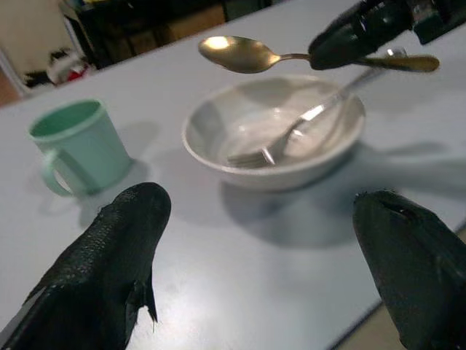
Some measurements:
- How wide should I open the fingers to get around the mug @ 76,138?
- I'd say 7.9 centimetres.
